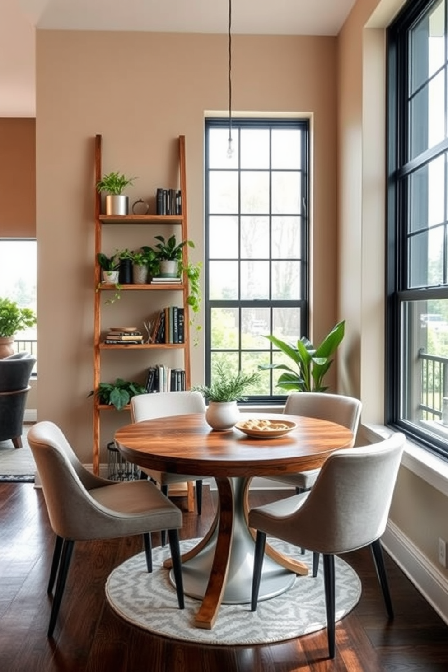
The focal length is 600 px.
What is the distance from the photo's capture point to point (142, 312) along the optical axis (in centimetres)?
437

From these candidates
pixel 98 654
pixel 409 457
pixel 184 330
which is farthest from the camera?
pixel 184 330

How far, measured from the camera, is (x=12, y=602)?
104 inches

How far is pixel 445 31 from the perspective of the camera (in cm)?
289

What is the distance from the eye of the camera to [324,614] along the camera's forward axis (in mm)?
2523

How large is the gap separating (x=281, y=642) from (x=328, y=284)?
2.63 m

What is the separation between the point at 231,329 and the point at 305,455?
2305 millimetres

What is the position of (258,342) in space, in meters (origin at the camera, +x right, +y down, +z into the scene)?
(0.26, 0.05, 4.57)

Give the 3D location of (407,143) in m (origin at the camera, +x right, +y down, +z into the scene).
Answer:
(1.05, -1.11, 3.45)

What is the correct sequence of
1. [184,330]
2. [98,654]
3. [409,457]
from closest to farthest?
[98,654]
[409,457]
[184,330]

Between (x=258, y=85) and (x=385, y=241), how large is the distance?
1629 mm

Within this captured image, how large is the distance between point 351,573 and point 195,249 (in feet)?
7.97

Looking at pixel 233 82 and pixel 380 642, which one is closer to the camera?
pixel 380 642

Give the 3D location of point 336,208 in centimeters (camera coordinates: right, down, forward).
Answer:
(82, -92, 436)

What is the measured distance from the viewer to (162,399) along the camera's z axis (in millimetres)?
3518

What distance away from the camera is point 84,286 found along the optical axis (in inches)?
170

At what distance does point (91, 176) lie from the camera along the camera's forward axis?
4.31 m

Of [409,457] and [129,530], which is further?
[409,457]

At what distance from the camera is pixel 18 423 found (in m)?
5.57

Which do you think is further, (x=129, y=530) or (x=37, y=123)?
(x=37, y=123)

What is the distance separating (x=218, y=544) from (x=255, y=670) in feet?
2.06

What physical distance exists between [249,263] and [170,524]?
2529 millimetres

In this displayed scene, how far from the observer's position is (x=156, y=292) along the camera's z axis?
4367mm
